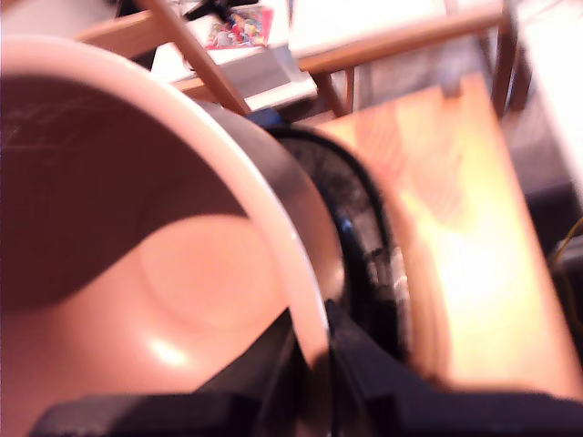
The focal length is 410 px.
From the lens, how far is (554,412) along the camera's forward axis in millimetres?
53

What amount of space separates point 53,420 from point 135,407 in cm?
1.1

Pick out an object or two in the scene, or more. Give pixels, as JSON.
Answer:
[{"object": "pot", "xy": [183, 272]}, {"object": "rice cooker", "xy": [365, 228]}]

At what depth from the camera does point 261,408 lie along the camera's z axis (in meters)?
0.075

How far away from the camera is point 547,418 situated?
0.052 meters

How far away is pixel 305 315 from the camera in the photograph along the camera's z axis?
0.328 feet

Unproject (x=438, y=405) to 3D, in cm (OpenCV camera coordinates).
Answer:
(1.9, 2.5, 5.5)

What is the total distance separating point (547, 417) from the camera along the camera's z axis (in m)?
0.052

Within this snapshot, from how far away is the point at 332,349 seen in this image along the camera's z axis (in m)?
0.102

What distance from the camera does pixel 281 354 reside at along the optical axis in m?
0.095

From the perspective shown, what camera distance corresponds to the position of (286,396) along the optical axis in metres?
0.097

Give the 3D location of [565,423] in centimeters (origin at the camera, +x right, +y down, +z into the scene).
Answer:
(3.4, 2.6, 5.1)
